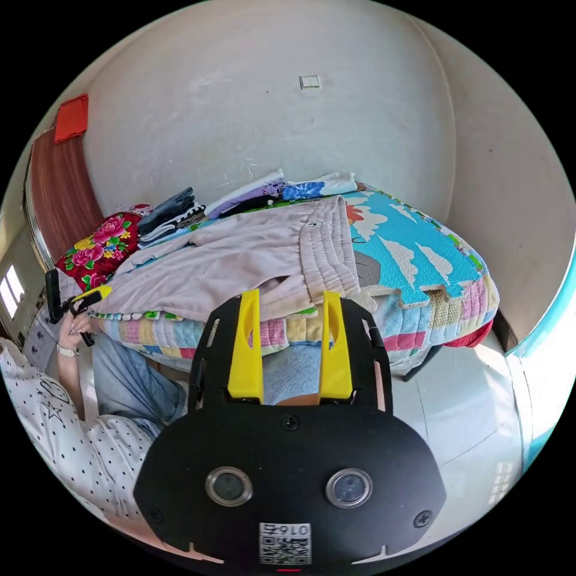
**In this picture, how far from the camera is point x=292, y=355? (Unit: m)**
Approximately 0.370 m

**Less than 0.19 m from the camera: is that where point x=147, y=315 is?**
No

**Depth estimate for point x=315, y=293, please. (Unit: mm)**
Approximately 290 mm

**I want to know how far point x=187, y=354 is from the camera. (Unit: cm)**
Approximately 40.5 cm

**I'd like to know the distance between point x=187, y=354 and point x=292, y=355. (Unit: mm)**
Approximately 297 mm

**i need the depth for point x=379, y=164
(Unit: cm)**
Approximately 107.5 cm

